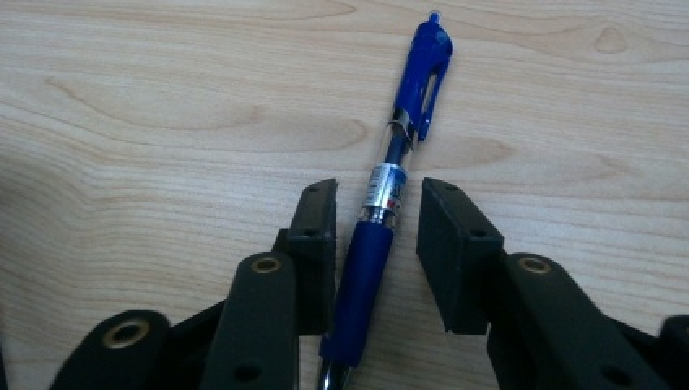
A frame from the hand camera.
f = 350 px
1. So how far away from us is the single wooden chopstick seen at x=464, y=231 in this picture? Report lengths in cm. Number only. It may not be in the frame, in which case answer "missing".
missing
